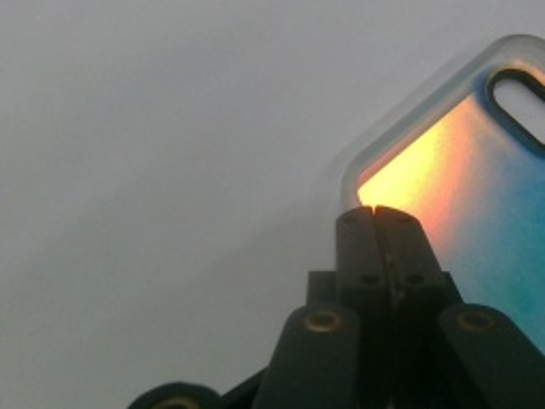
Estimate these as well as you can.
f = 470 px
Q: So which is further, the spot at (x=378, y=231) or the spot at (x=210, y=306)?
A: spot at (x=210, y=306)
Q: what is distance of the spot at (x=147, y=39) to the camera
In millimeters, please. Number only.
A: 146
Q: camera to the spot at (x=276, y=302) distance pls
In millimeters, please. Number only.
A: 113
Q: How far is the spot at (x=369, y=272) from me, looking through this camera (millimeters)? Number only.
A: 77
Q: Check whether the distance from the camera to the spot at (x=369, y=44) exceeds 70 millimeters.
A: yes
